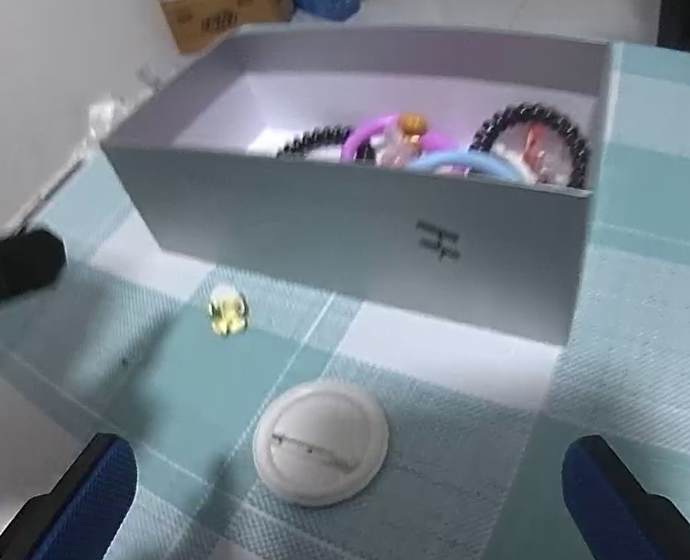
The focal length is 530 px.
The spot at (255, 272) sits 21.0 cm from the camera.
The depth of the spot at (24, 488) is 16.5 cm.
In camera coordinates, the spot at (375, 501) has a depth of 14.2 cm.
